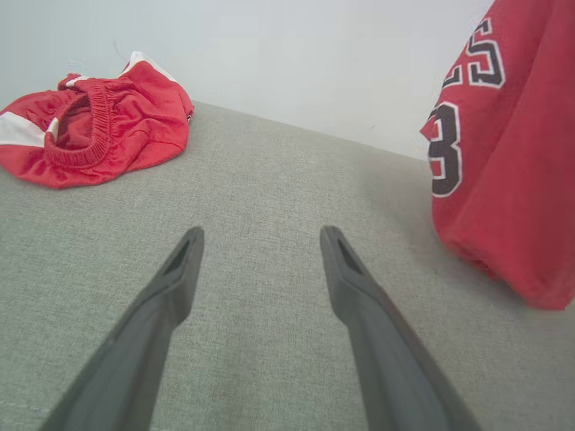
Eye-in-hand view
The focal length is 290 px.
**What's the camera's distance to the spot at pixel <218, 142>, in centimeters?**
35.4 cm.

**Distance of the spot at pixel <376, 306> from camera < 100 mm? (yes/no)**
Yes.

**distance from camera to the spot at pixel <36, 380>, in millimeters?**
137 mm.

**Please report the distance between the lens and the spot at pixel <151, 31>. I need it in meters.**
0.585 m.

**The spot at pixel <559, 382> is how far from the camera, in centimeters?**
23.0 cm.

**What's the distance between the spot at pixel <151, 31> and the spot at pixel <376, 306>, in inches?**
28.3 in.

